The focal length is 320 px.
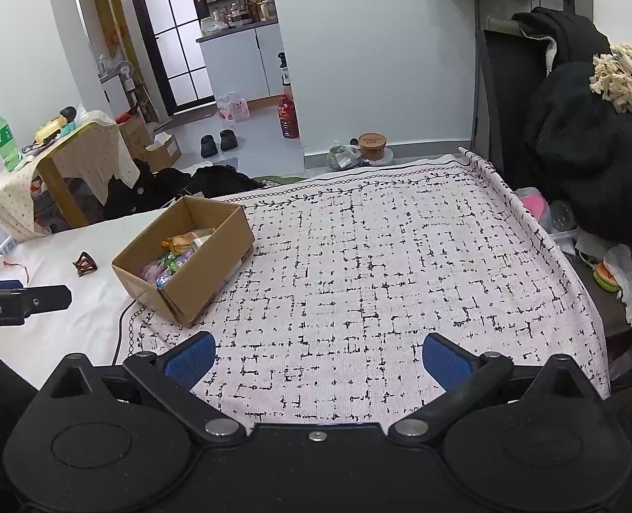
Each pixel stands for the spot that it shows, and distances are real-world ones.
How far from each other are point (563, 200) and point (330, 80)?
125.5 cm

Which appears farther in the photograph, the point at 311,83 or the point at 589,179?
the point at 311,83

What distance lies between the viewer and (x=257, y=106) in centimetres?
256.3

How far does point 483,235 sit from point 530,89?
0.33 metres

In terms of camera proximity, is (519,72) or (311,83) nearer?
(519,72)

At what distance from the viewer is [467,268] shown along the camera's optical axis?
0.45 meters

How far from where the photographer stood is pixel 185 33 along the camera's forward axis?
7.978ft

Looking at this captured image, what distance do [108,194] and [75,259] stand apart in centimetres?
79.9

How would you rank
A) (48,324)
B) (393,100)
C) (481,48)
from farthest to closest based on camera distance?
(393,100), (48,324), (481,48)

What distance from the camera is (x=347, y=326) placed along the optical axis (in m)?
0.42

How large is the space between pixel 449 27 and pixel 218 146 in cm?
166.9

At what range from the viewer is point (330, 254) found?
1.764 ft

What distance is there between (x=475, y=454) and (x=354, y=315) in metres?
0.39

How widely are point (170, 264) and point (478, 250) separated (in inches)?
20.94

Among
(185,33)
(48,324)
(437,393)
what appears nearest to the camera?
(437,393)

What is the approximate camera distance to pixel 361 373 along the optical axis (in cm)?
37.2

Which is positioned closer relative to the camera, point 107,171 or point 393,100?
point 107,171

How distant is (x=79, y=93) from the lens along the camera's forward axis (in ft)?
4.11

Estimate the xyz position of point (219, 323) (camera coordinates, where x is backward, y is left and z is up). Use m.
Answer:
(-0.466, 0.146, -0.101)

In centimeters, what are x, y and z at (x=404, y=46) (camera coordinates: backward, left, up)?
(-123.9, -41.2, 98.3)

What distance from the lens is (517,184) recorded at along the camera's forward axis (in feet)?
1.68

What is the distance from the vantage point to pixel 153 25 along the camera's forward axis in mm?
2320

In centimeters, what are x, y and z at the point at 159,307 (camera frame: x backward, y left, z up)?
(-44.8, 23.9, -7.8)
